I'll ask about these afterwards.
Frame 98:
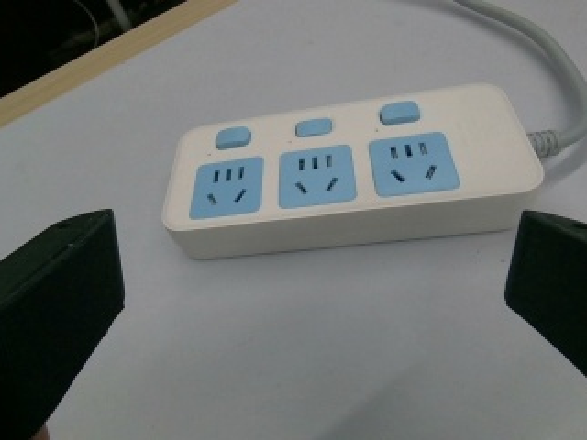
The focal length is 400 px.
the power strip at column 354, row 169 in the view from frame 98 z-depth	17.9 centimetres
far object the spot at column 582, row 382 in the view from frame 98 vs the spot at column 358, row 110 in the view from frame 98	The spot at column 358, row 110 in the view from frame 98
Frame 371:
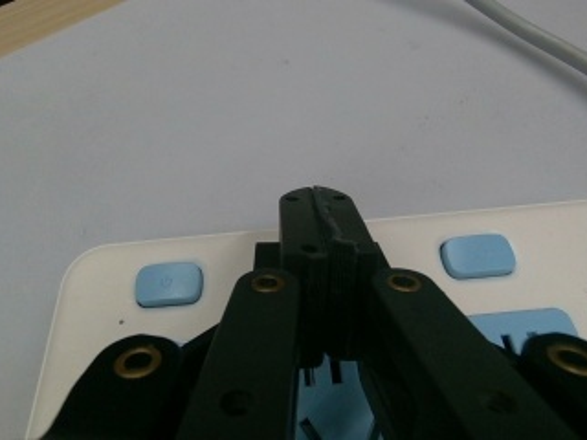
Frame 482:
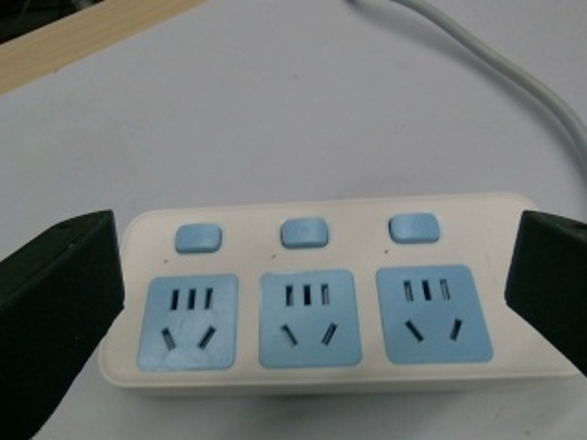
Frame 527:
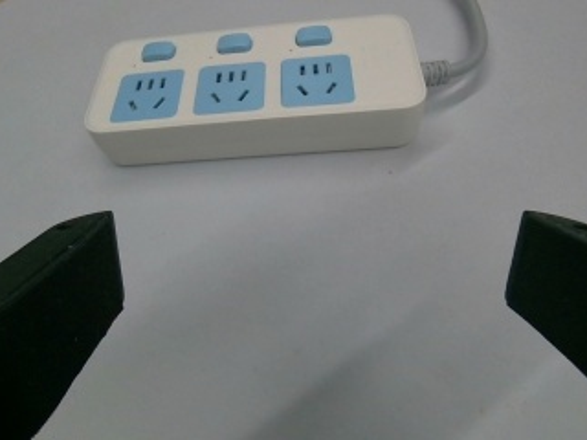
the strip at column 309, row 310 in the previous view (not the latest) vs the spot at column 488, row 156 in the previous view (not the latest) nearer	The strip at column 309, row 310 in the previous view (not the latest)
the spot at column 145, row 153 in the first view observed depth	26.0 centimetres
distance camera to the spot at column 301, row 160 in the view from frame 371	16.5 centimetres
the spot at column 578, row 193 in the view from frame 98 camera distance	18.3 centimetres
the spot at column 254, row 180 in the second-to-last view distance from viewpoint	20.6 centimetres
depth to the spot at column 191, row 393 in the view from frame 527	15.3 centimetres
